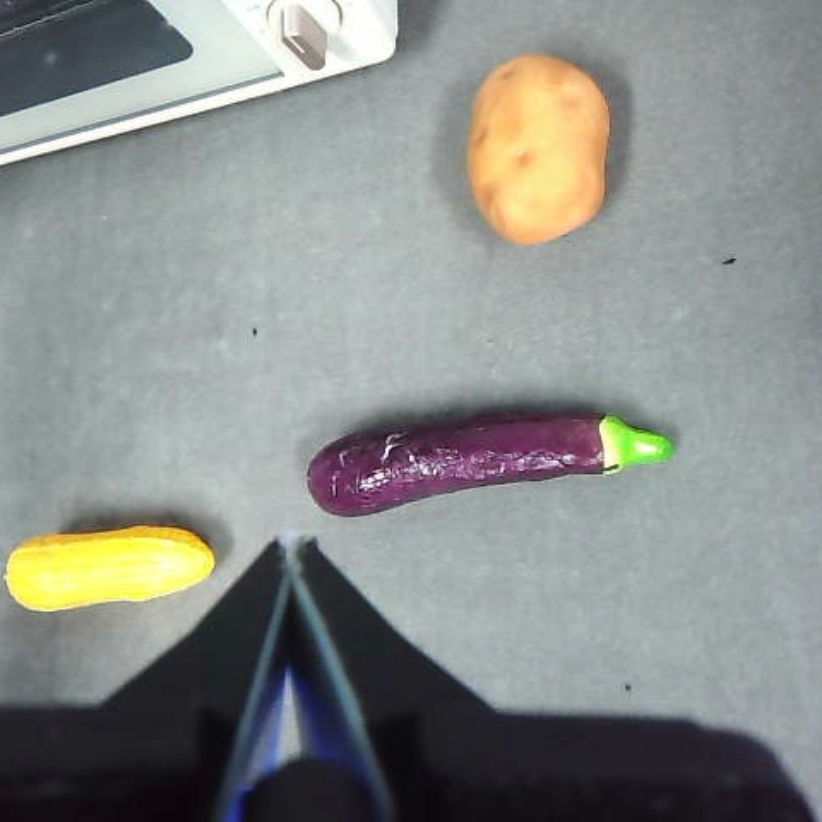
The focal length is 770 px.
How far ahead of your fingertips is the potato at x=542, y=124, counting only the way the gripper faces?
26.0 cm.
Along the gripper frame's vertical axis, how far is the potato at x=542, y=124 from where the gripper points?
6.6 cm up.
Work out how far left or right the potato at x=542, y=124 is from the claw.
11.2 cm right.
